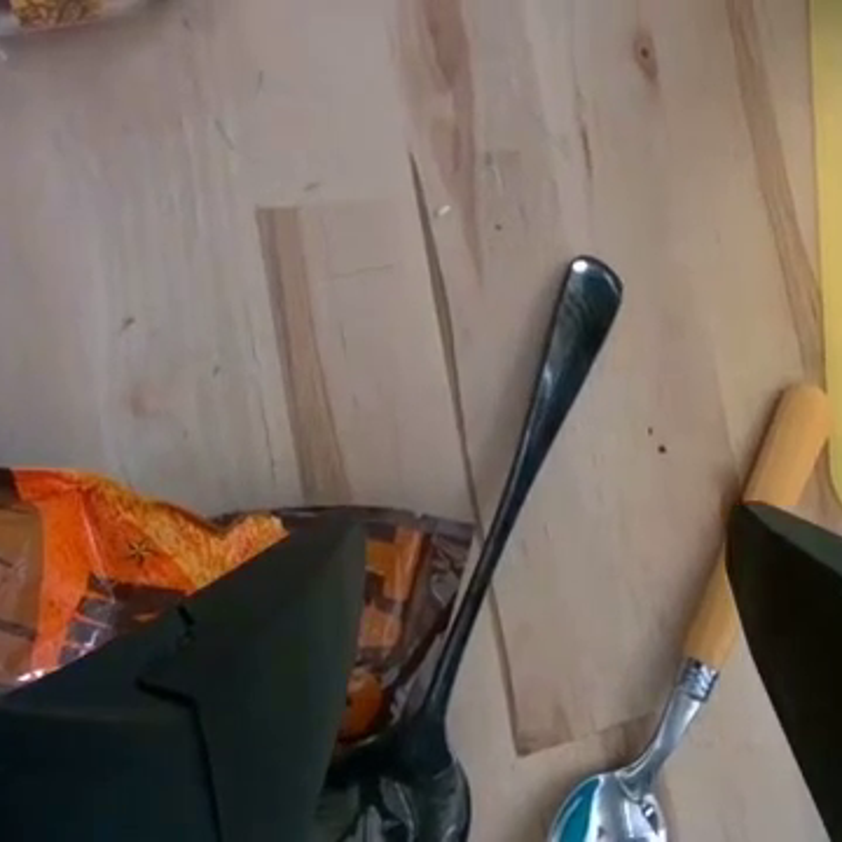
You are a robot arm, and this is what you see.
### What direction should the gripper shift laterally to get farther from the wooden-handled spoon seen at (789,447)?
left

### For a robot that picked up the orange snack packet seen at (101,588), which way would it carry it to reach the wooden-handled spoon seen at (789,447), left or right in the frame?
right

### Seen from the wrist camera, is moving the wooden-handled spoon seen at (789,447) toward the dark metal spoon seen at (543,422) a move to the right or to the left?
left

### Up or down in the image: which way must the orange snack packet seen at (101,588) move to reach the dark metal spoon seen at (543,422)?
up

### For reaching the orange snack packet seen at (101,588), does the wooden-handled spoon seen at (789,447) go up or down in the picture?
down

### The orange snack packet seen at (101,588) stays put while the wooden-handled spoon seen at (789,447) is moved to it. Is that move closer to the camera or farther from the camera?
closer

